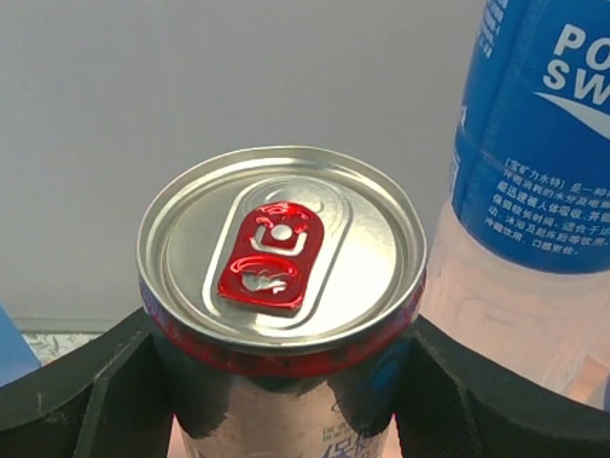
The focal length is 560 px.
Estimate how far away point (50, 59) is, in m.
0.49
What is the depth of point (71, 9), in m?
0.46
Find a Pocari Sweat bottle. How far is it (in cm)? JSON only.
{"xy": [607, 96], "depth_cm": 10.7}
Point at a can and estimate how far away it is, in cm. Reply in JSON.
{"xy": [283, 255], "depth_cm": 9.7}
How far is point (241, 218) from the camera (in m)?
0.10
